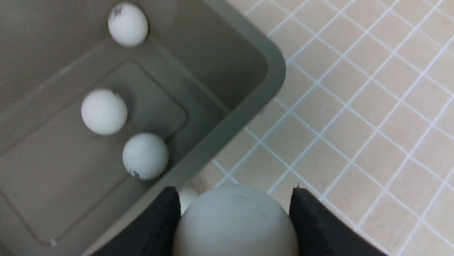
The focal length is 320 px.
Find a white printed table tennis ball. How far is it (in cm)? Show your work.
Pixel: (103, 109)
Edges: (92, 131), (115, 93)
Apparent size = √((115 − 92)² + (131 − 93)²) = 44 px
True size ≈ 4.0 cm
Distance from the camera = focal length × true size / apparent size = 320 × 4.0 / 44 = 29.1 cm
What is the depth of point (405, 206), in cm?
30.7
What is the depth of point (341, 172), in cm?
31.6
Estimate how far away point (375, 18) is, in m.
0.397
